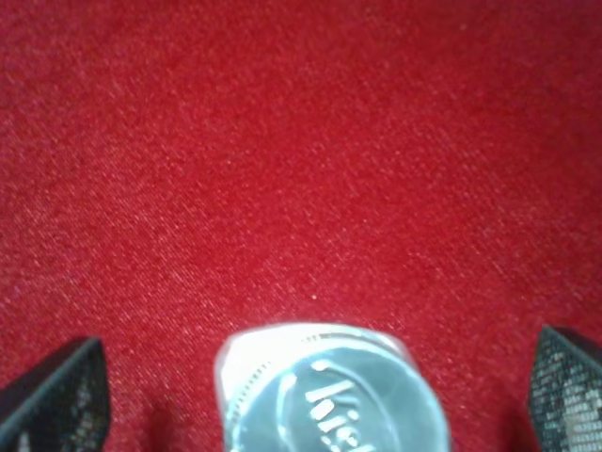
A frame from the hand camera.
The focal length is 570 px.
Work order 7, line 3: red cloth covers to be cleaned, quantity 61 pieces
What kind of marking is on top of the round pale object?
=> White lettering
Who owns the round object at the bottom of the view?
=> Can't tell from the photo
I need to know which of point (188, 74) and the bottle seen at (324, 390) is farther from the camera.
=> Point (188, 74).
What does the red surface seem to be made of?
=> Fabric
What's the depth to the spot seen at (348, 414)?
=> 8.2 centimeters.
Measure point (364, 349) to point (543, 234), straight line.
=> 11.7 centimeters.
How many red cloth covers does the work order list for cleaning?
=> 61 pieces
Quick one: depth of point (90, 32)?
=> 17.7 centimeters.
